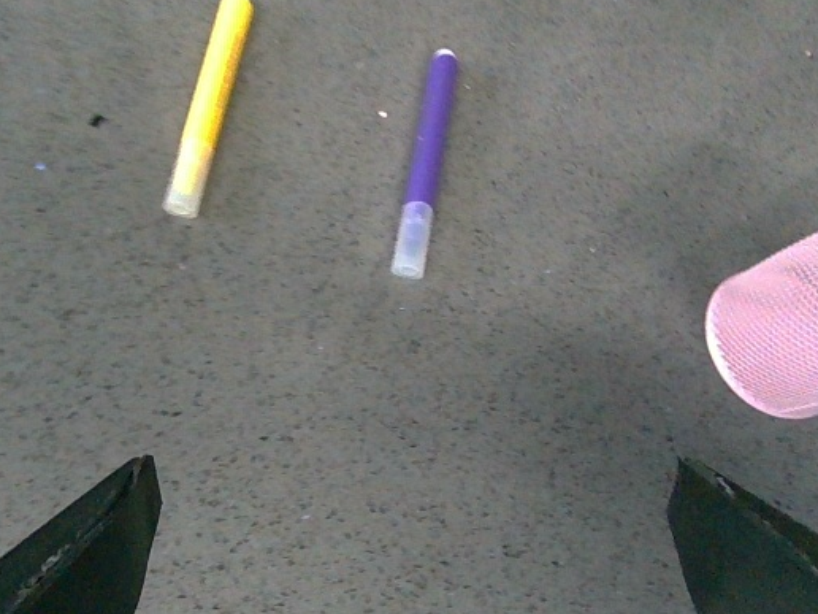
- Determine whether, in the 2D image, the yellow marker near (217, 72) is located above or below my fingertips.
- above
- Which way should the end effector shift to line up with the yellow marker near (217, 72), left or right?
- left
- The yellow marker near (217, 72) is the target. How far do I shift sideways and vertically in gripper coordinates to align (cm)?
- 7.5 centimeters to the left, 3.2 centimeters up
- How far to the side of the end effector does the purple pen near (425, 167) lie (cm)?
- 2.9 centimeters to the right
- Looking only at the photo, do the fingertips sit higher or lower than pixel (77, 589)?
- higher
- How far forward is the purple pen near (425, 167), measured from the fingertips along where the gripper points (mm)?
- about 244 millimeters
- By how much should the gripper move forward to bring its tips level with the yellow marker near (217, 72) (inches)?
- about 10.5 inches
